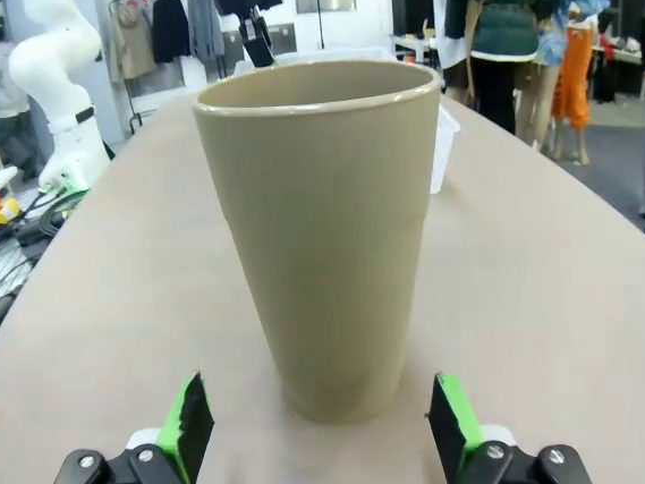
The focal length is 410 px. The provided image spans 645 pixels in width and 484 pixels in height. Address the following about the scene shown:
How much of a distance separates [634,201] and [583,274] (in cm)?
243.4

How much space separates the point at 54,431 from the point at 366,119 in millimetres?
242

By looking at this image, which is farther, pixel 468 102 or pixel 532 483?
pixel 468 102

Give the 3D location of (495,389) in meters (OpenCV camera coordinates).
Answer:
(0.096, 0.080, 0.203)

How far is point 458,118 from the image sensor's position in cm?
59.7

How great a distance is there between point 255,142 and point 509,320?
209mm

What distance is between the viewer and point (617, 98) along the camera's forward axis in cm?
405.3

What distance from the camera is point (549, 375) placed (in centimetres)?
20.4

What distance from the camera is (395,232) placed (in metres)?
0.14

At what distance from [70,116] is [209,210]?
585 millimetres

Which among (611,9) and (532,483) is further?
(611,9)

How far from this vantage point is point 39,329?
0.27 metres

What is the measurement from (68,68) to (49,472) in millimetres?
821

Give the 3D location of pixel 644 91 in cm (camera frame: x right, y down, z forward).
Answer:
(425.2, -205.9, 397.6)

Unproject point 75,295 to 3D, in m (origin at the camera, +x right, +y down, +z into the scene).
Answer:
(-0.211, 0.043, 0.306)

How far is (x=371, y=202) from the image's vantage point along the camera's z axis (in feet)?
0.40

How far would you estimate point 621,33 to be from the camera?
3.65 meters

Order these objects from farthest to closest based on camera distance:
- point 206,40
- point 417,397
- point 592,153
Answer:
point 206,40 → point 592,153 → point 417,397

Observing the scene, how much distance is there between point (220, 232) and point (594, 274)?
32.1 centimetres

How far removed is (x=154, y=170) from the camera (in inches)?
20.61

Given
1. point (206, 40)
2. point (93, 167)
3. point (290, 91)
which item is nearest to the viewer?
point (290, 91)

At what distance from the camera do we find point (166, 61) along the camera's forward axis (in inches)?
135.67

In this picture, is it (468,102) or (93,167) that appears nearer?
(93,167)
